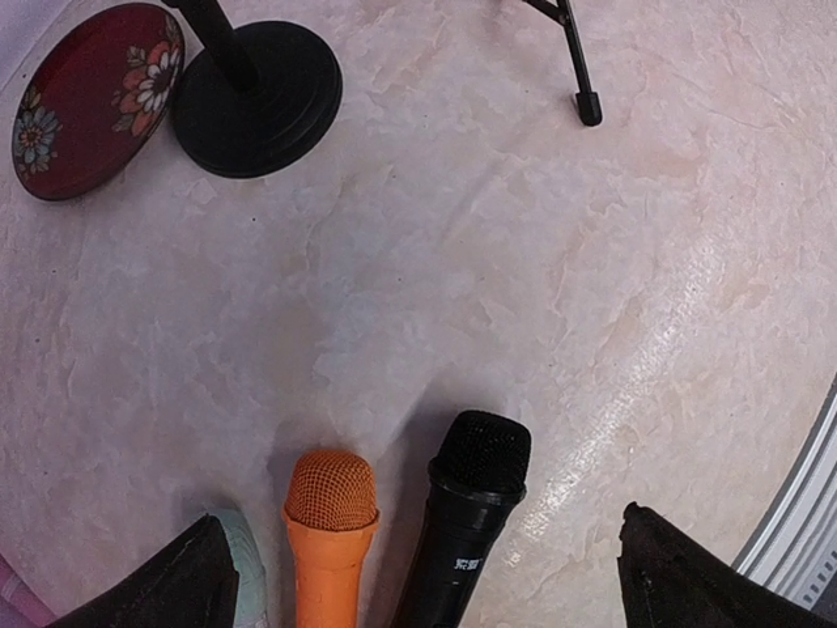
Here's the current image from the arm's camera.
### From the camera's view, is it false that the orange microphone at (330, 513) is to the left of the gripper?
no

### When swapping the black microphone at (478, 470) and the orange microphone at (330, 513), which object travels toward the left of the frame: the black microphone at (478, 470) or the orange microphone at (330, 513)?
the black microphone

